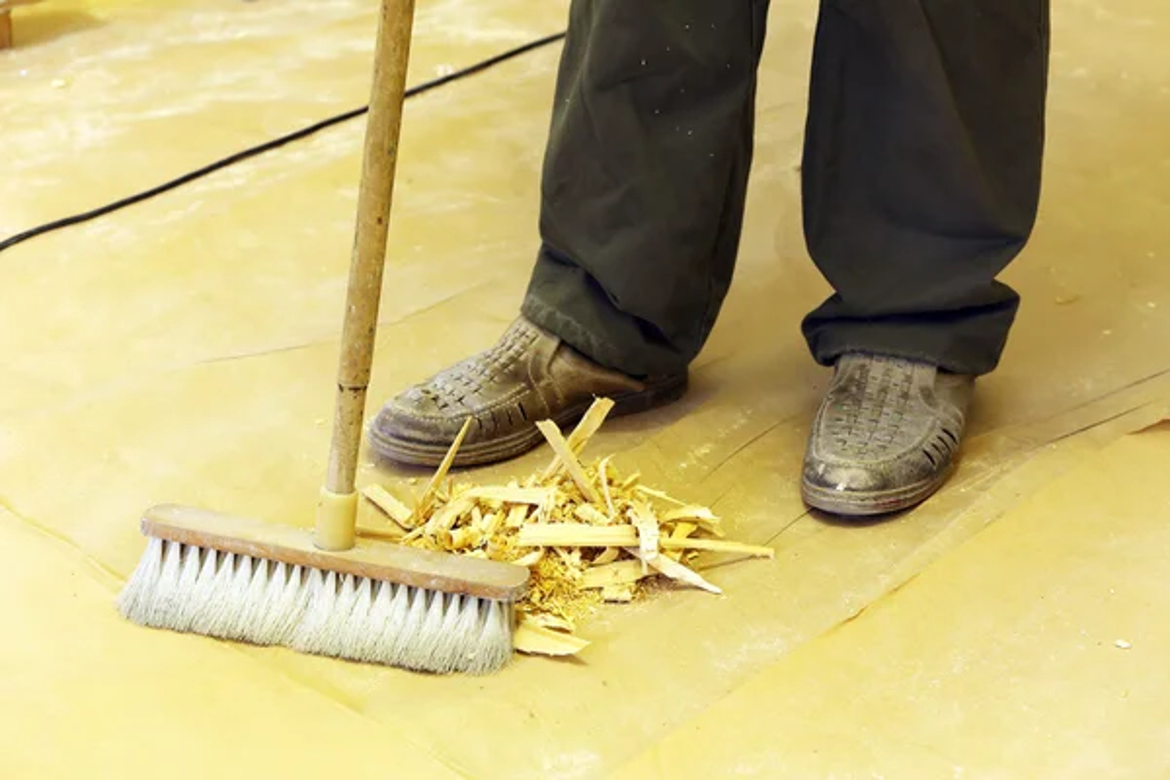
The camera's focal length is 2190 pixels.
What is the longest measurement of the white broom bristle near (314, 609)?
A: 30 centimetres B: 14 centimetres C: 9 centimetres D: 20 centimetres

A

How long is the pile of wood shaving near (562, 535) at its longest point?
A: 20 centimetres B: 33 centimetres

B

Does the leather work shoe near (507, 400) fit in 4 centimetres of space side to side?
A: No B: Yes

A

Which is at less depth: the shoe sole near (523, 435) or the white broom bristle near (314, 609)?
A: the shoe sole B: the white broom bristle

B

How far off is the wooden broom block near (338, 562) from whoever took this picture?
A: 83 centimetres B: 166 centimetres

B

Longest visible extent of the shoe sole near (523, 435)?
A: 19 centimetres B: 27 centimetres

B

